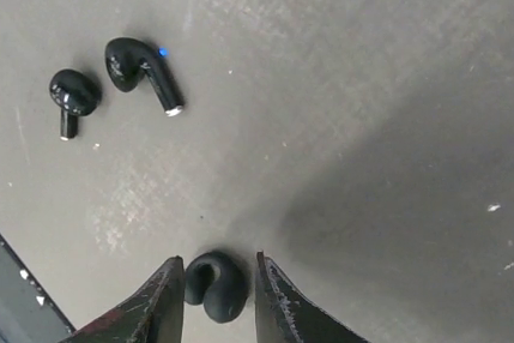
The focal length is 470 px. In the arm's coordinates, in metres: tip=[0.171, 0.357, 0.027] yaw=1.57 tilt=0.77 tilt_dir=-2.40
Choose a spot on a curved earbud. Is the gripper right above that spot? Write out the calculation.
Curved earbud: pixel (131, 58)
Where the gripper would land: (248, 249)
Error right in the image ≈ -0.039 m
Error up in the image ≈ 0.062 m
Image right, in the arm's axes = (cos(yaw), sin(yaw)) = (cos(1.57), sin(1.57)) = (0.001, 1.000)
Image up, in the arm's axes = (-sin(yaw), cos(yaw)) = (-1.000, 0.001)
Move = error right × image right + error up × image up = -0.039 × (0.001, 1.000) + 0.062 × (-1.000, 0.001) = (-0.062, -0.039) m
New position = tip + move = (0.171, 0.357) + (-0.062, -0.039) = (0.109, 0.318) m
Distance to move = √((-0.062)² + (-0.039)²) = 0.073 m
Lined up (within 0.02 m)? 0.073 ≥ 0.02, so no
